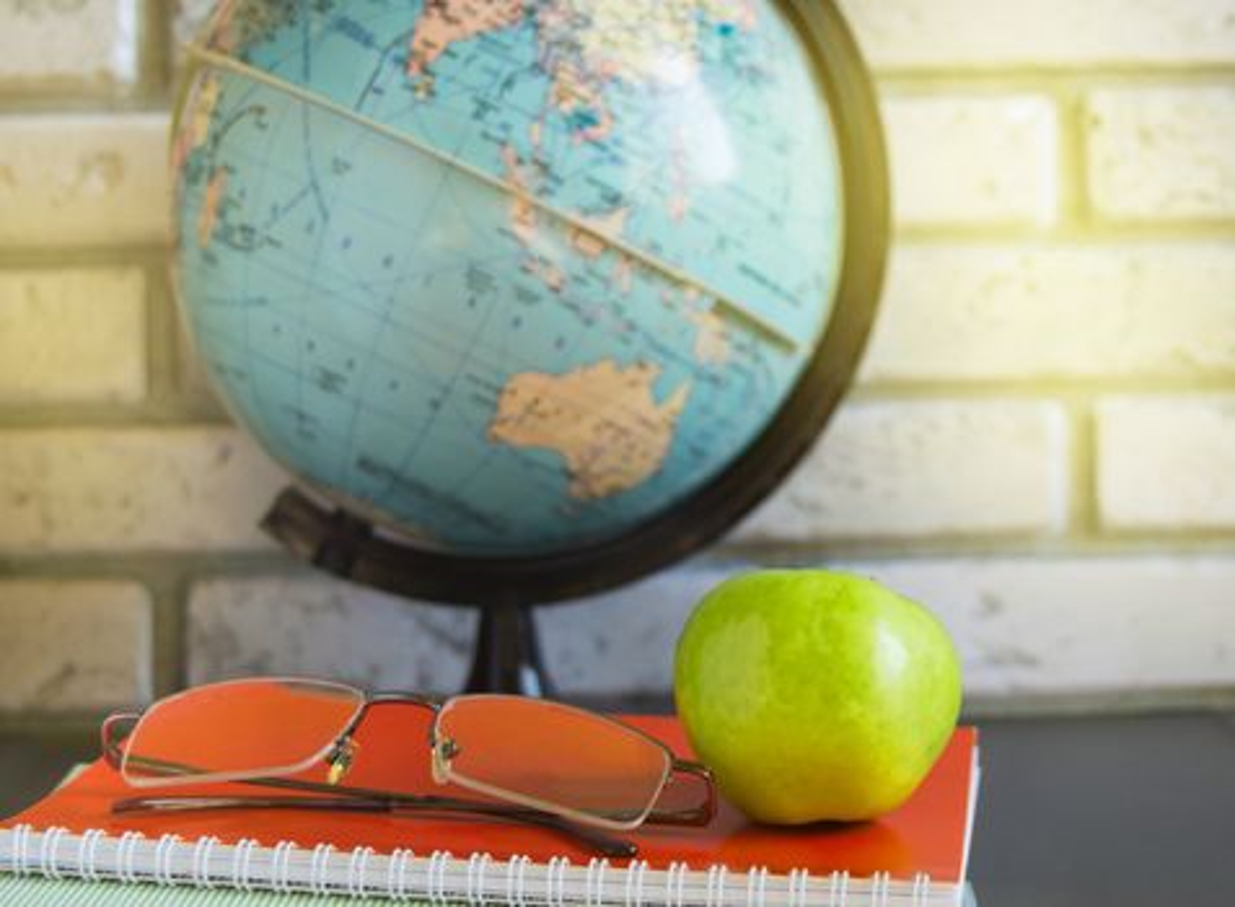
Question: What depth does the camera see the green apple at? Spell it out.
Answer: Fifty-six centimetres

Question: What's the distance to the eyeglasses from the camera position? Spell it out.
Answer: Fifty-nine centimetres

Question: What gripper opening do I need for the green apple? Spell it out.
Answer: Six centimetres

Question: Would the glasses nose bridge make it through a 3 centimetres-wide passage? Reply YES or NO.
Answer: YES

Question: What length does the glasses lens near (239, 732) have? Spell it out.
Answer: Six centimetres

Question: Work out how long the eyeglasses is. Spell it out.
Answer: Fourteen centimetres

